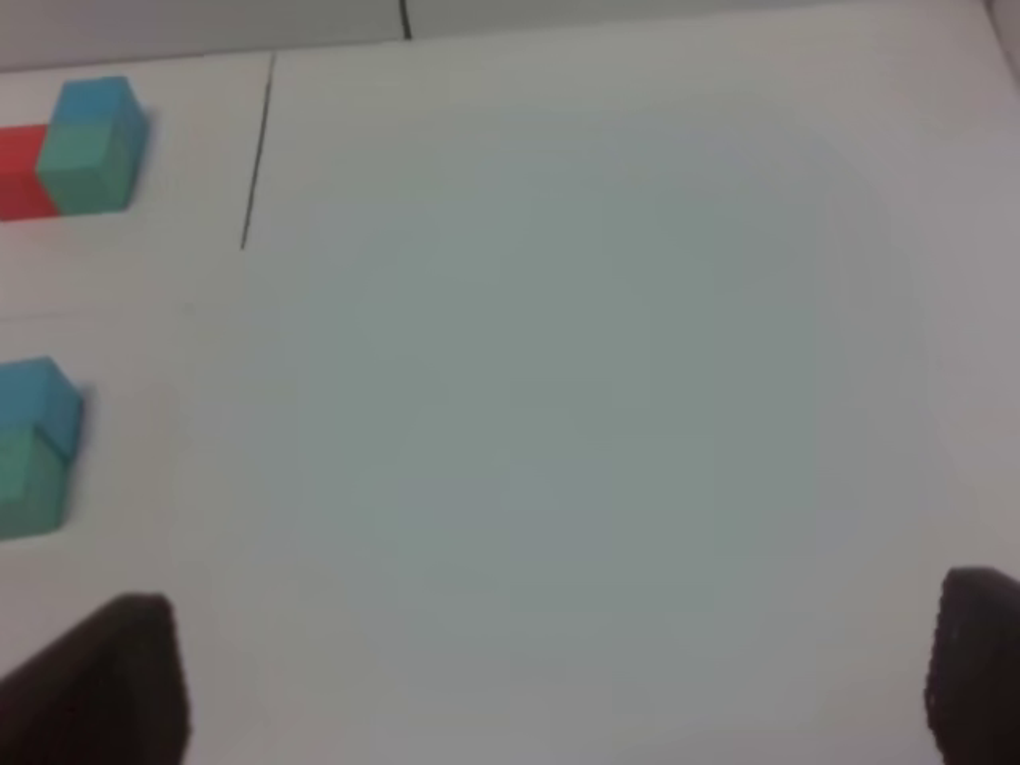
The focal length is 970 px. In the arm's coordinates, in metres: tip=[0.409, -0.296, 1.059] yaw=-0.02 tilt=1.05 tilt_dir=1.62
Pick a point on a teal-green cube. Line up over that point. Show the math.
Teal-green cube: pixel (34, 470)
Where the gripper would land: below the image
Gap right in the image: about -0.241 m
Gap up in the image: about 0.193 m
Image right, in the arm's axes = (cos(yaw), sin(yaw)) = (cos(-0.02), sin(-0.02)) = (1.000, -0.020)
Image up, in the arm's axes = (-sin(yaw), cos(yaw)) = (0.020, 1.000)
Move = gap right * image right + gap up * image up = -0.241 * (1.000, -0.020) + 0.193 * (0.020, 1.000) = (-0.237, 0.198) m
New position = tip + move = (0.409, -0.296) + (-0.237, 0.198) = (0.172, -0.098) m
Distance to move = sqrt((-0.237)^2 + 0.198^2) = 0.309 m
Lined up before the move (within 0.02 m)? 0.309 >= 0.02, so no
